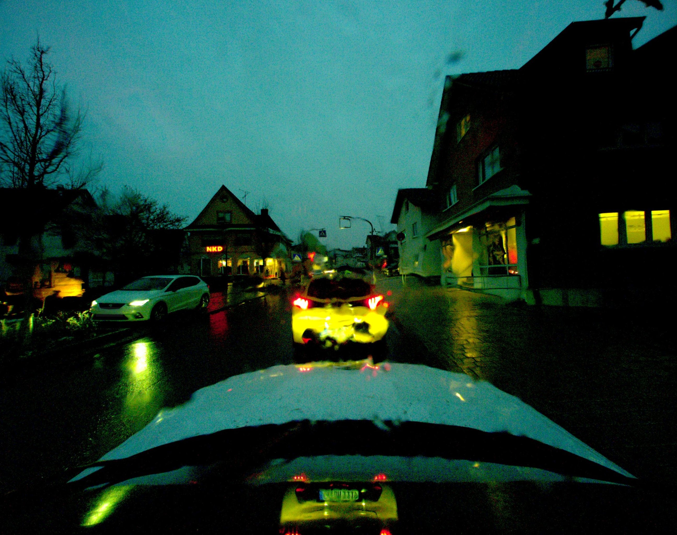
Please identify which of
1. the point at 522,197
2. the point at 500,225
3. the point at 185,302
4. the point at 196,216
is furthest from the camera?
the point at 196,216

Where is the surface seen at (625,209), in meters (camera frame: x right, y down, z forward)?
(9.23, -1.83, 8.29)

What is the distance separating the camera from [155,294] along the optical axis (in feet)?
25.7

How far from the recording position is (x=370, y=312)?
4454mm

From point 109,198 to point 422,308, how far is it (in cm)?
910

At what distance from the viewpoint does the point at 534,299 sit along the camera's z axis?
27.2 ft

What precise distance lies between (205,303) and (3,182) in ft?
20.6

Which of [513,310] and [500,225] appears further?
[500,225]

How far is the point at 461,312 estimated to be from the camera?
7.48m

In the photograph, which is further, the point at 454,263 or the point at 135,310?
the point at 454,263

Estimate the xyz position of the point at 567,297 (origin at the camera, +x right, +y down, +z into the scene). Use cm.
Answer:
(731, 103, 824)

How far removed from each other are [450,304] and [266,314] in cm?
625

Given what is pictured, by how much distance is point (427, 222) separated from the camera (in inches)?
834

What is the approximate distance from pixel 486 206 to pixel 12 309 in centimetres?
1893

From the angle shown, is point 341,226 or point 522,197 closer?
point 522,197

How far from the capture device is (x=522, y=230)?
835 cm

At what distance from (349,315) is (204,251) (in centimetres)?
3515

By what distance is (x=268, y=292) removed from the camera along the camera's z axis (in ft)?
55.4

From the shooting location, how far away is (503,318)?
6.42 metres

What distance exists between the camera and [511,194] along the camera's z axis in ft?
26.8

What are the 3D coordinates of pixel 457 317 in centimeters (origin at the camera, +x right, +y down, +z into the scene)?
(311, 138, 686)

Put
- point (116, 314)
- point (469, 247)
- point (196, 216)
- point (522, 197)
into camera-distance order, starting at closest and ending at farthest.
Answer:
1. point (116, 314)
2. point (522, 197)
3. point (469, 247)
4. point (196, 216)

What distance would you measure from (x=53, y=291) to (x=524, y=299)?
18062mm
